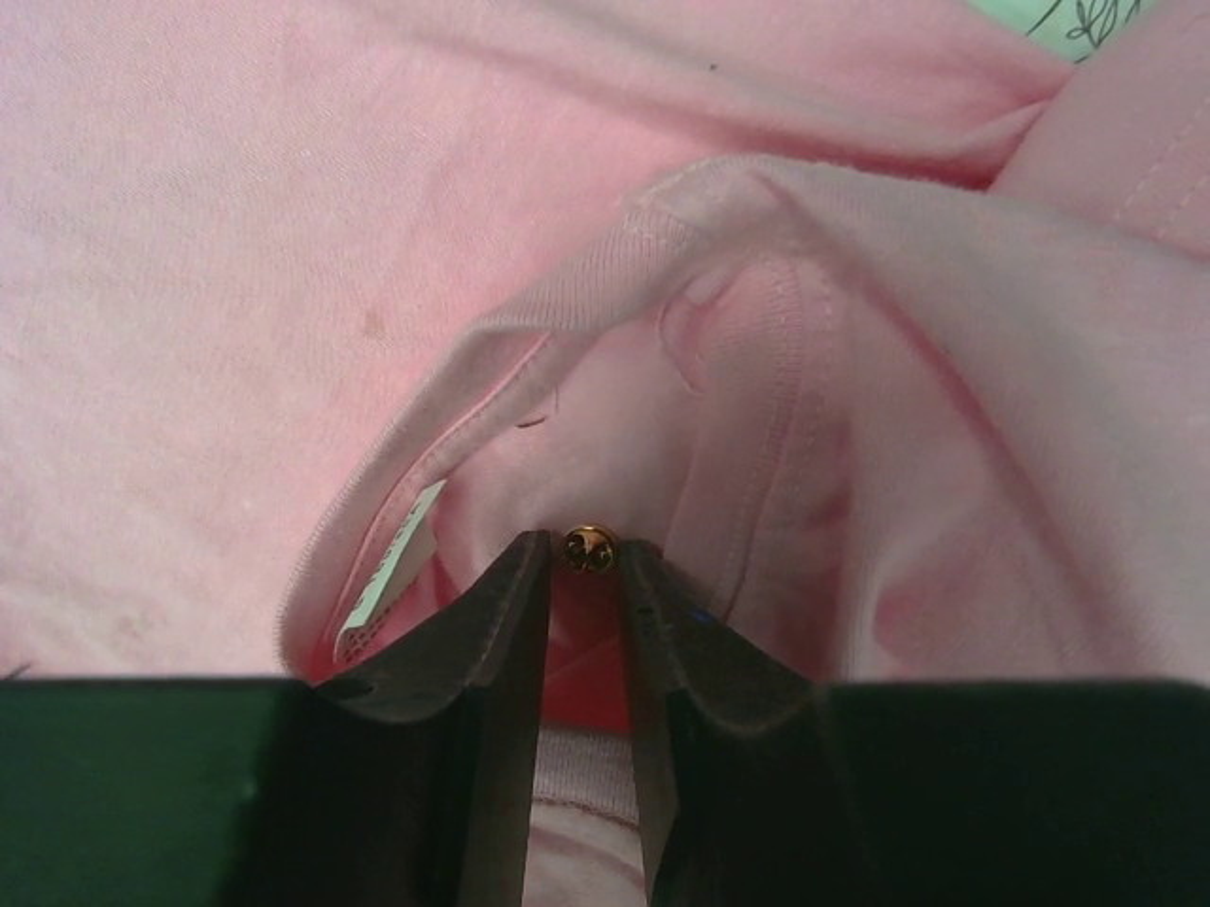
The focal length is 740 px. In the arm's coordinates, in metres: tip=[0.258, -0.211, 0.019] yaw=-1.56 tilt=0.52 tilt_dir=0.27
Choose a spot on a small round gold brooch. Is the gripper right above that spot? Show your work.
Small round gold brooch: at (588, 548)
Where the gripper would land: (583, 550)
Gap right in the picture ≈ 0.002 m
Gap up in the picture ≈ 0.004 m
Picture right, in the arm's axes = (cos(yaw), sin(yaw)) = (cos(-1.56), sin(-1.56)) = (0.011, -1.000)
Picture up, in the arm's axes = (-sin(yaw), cos(yaw)) = (1.000, 0.011)
Move = gap right × picture right + gap up × picture up = 0.002 × (0.011, -1.000) + 0.004 × (1.000, 0.011) = (0.004, -0.002) m
Goal = tip + move = (0.258, -0.211) + (0.004, -0.002) = (0.262, -0.213) m
Distance to move = √(0.004² + (-0.002)²) = 0.004 m
Lined up (within 0.02 m)? 0.004 < 0.02, so yes
